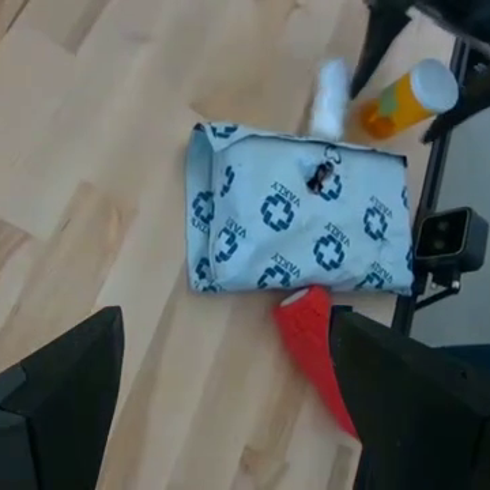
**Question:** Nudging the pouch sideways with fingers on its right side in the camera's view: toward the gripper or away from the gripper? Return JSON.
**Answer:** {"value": "toward the gripper"}

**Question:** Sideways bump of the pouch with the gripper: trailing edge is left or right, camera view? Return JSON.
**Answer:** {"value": "left"}

